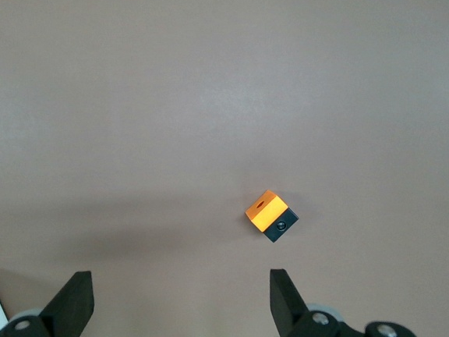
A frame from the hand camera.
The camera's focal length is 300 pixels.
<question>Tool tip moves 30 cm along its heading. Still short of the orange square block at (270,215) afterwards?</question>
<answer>Yes.</answer>
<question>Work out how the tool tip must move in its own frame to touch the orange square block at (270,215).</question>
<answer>Right: 14.8 cm, down: 8.9 cm and forward: 41.4 cm.</answer>
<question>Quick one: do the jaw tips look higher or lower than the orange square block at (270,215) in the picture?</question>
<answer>Lower.</answer>
